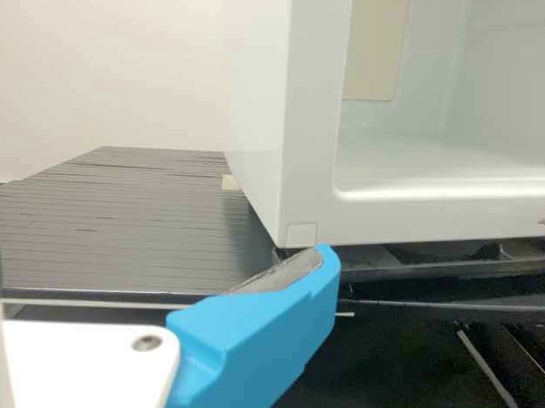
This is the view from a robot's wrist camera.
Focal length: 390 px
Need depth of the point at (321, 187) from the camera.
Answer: 0.231 meters
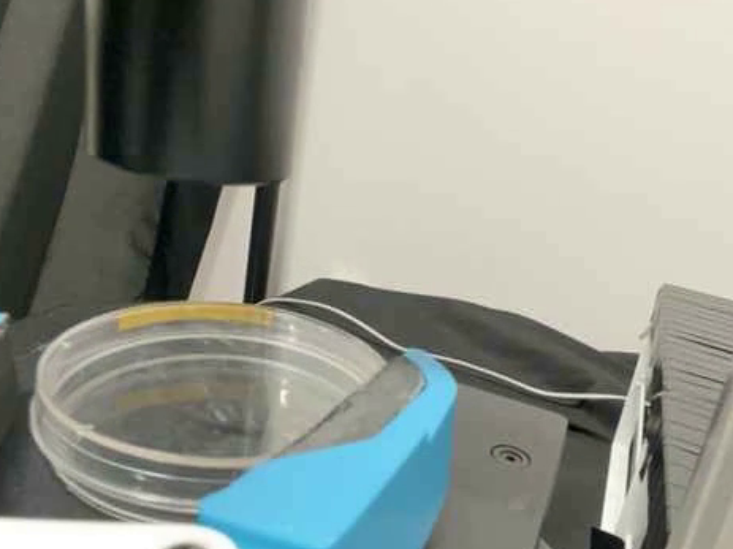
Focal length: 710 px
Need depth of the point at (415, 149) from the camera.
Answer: 0.749 meters
